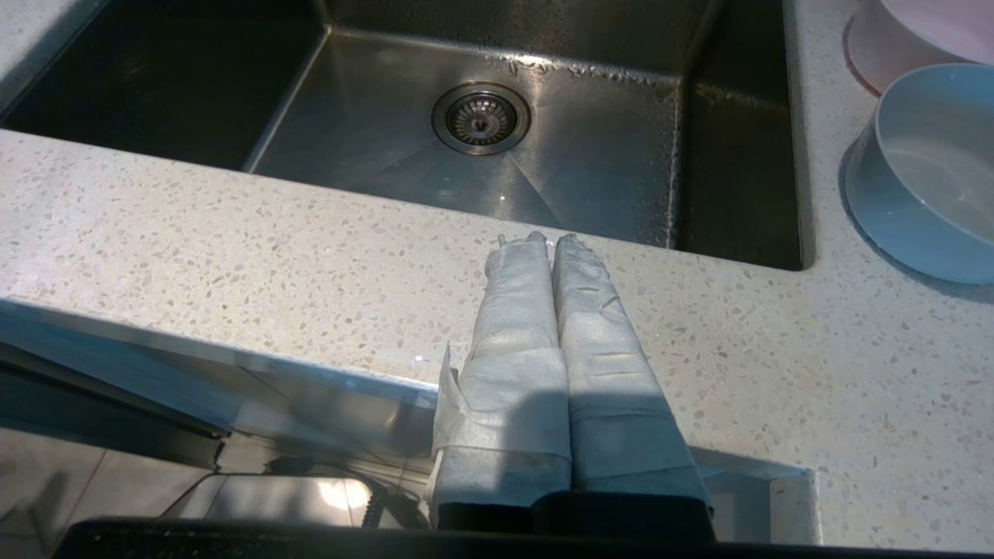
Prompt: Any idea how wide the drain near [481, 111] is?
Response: 11.6 cm

